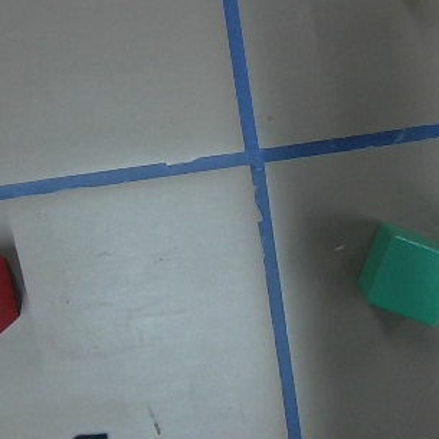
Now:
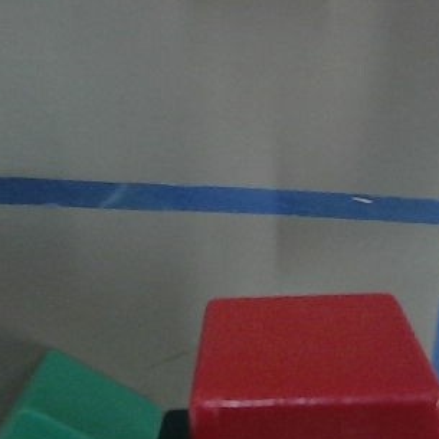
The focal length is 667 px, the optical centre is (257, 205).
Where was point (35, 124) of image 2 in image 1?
[355, 107]
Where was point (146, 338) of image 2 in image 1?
[428, 209]
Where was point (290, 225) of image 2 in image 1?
out of view
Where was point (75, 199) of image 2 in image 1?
[380, 142]
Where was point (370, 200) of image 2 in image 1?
out of view
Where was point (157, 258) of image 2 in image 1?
[427, 165]
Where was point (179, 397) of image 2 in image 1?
out of view
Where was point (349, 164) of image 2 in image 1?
out of view
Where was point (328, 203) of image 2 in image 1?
out of view
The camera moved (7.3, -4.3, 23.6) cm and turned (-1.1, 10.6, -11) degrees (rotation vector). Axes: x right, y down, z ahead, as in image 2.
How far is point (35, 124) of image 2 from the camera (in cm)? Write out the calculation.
Same point in image 1: (355, 107)
Lens distortion: small
Corrected for the turn = (355, 107) rotated by (1.1, -10.6, 11) degrees = (250, 104)
Shift in x = 250 − 35 = 215 px
Pixels from centre = 250 − 257 = -7 px
Depth = (focal length × move right − pixels from centre × move ahead) ÷ shift = (667 × 7.3 − (-7) × 23.6) ÷ 215 = (4869.1 − (-165.2)) ÷ 215 = 5034.3 ÷ 215 = 23.4 cm
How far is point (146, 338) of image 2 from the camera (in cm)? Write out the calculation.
Same point in image 1: (428, 209)
Lens distortion: small
Corrected for the turn = (428, 209) rotated by (1.1, -10.6, 11) degrees = (299, 216)
Shift in x = 299 − 146 = 153 px
Pixels from centre = 299 − 257 = 42 px
Depth = (focal length × move right − pixels from centre × move ahead) ÷ shift = (667 × 7.3 − 42 × 23.6) ÷ 153 = (4869.1 − 991.2) ÷ 153 = 3877.9 ÷ 153 = 25.3 cm
